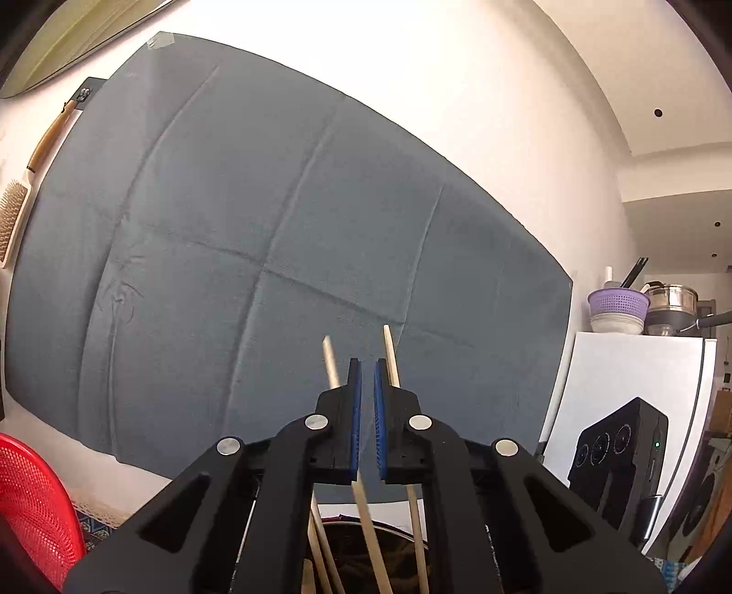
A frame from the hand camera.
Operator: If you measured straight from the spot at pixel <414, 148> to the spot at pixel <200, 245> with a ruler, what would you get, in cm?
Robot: 35.8
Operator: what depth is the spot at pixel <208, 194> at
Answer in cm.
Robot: 28.2
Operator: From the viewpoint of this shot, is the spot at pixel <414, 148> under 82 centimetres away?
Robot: Yes.
